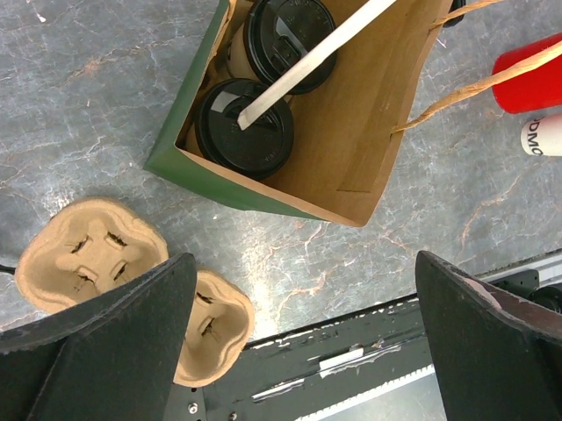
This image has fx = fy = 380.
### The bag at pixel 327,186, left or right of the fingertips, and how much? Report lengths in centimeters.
1.6 centimeters right.

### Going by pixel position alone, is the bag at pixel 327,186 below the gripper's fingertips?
No.

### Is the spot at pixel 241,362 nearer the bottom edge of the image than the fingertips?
Yes.

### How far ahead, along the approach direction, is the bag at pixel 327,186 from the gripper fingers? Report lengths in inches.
4.2 inches.

